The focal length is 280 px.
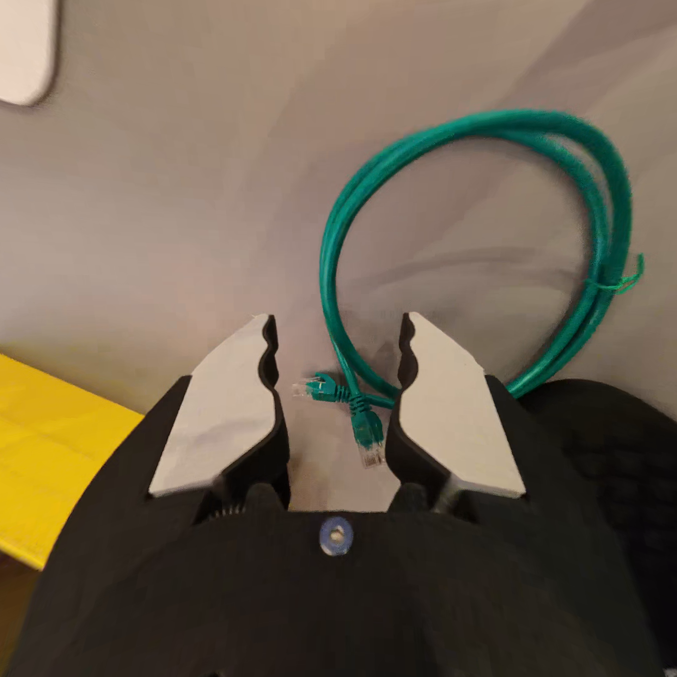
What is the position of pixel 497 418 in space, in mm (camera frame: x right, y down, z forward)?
(42, 21, 75)

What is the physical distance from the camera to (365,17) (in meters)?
0.139

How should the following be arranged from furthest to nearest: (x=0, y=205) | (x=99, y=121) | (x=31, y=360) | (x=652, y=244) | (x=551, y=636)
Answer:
(x=31, y=360), (x=0, y=205), (x=99, y=121), (x=652, y=244), (x=551, y=636)

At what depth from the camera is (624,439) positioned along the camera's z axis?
0.469 feet

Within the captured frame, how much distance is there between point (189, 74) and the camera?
0.160 meters

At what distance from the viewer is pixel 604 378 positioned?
0.154m

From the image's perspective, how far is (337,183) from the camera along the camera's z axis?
0.518 feet

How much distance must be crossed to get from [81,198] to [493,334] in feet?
0.903

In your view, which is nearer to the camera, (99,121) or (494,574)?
(494,574)

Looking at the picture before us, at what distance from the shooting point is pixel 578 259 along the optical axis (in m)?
0.144

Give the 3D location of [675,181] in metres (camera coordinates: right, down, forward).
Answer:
(0.155, -0.072, 0.130)

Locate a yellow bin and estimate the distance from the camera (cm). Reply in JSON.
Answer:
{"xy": [47, 458], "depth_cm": 15.3}

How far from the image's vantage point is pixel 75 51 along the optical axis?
0.169 meters

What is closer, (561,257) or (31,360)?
(561,257)

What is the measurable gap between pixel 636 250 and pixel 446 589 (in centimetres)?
18.0

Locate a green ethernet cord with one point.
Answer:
[476, 132]

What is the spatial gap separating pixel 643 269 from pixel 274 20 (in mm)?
224

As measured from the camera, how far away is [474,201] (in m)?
0.147
